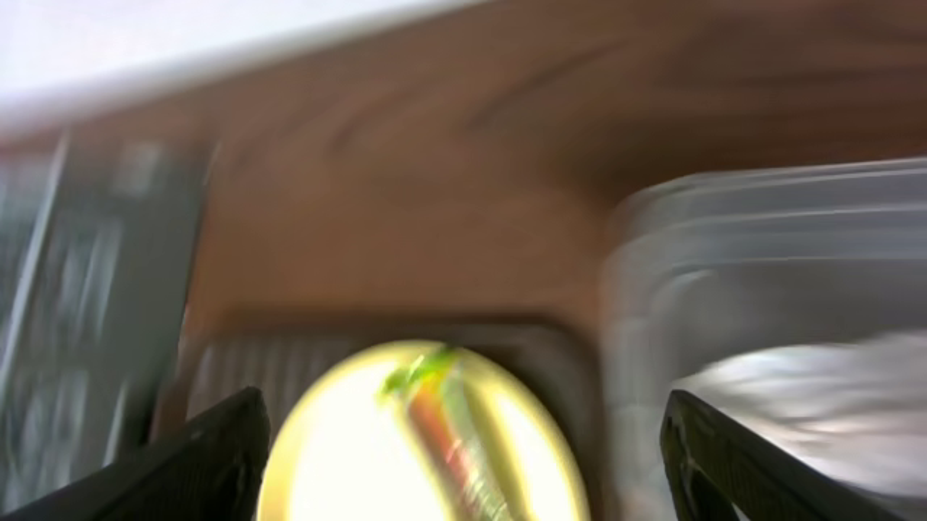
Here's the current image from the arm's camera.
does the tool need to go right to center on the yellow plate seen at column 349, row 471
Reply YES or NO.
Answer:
NO
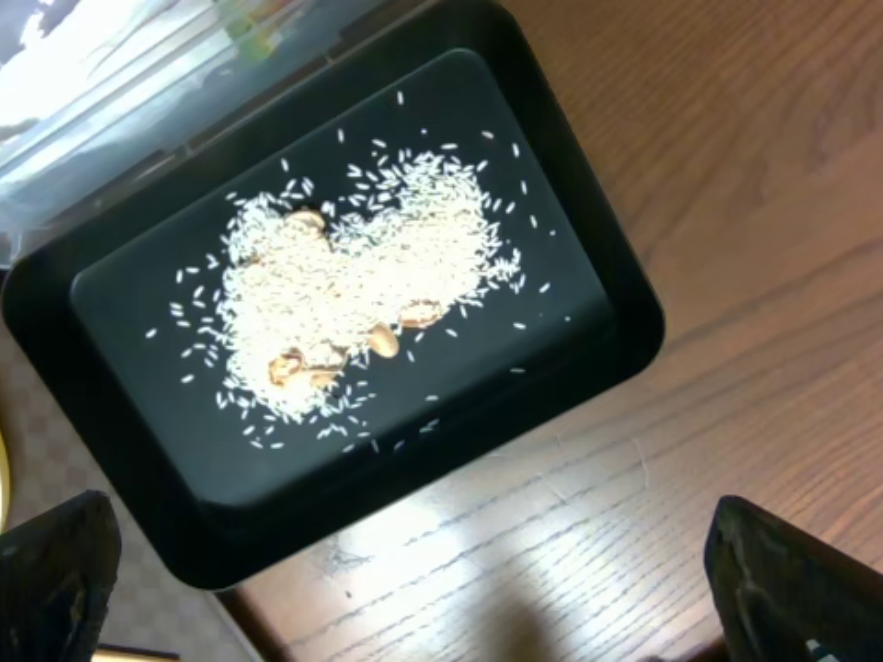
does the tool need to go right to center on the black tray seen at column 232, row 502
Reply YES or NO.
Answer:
NO
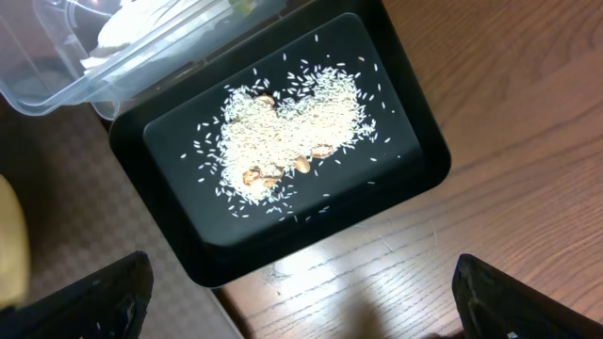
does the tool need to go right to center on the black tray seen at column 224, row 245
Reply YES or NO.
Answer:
NO
